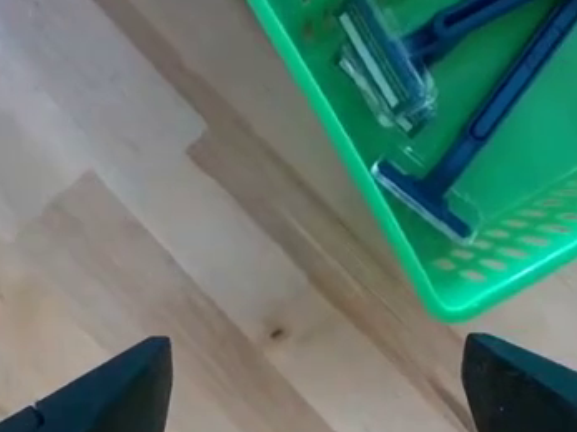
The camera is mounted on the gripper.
[request] Which way must you shift to be aligned with the green tray at pixel 547,176: left or right?
[reply] Right, that's it.
[request] Would the hand remain short of the green tray at pixel 547,176 following a 7.8 centimetres forward move along its axis? True or false?
[reply] true
